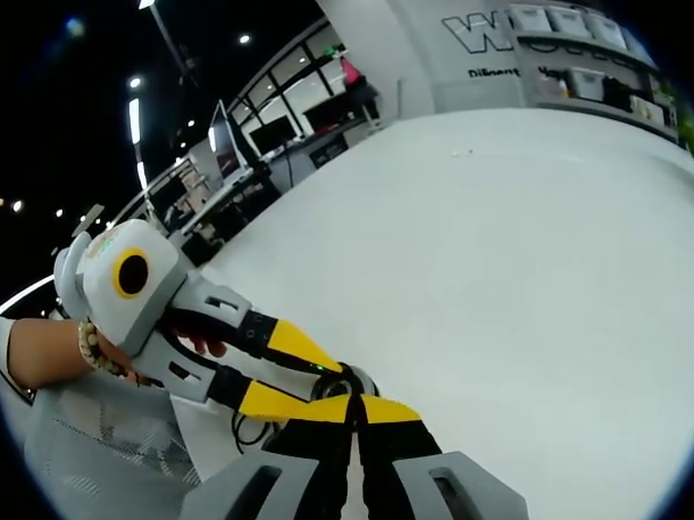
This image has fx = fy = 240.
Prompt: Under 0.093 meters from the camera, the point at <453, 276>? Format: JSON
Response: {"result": false}

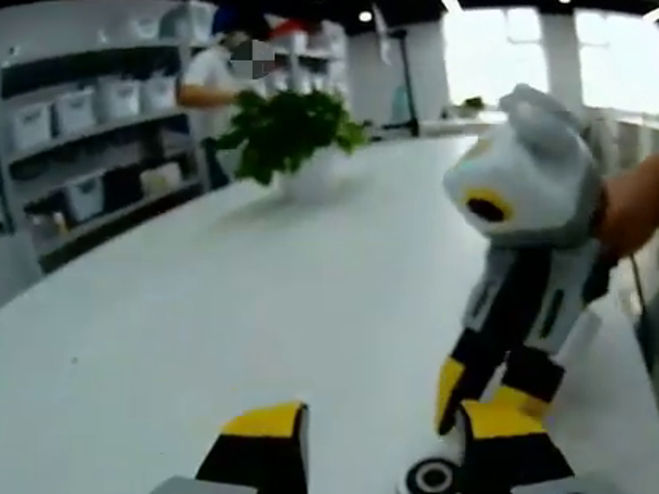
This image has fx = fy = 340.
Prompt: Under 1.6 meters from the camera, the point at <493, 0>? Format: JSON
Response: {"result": false}

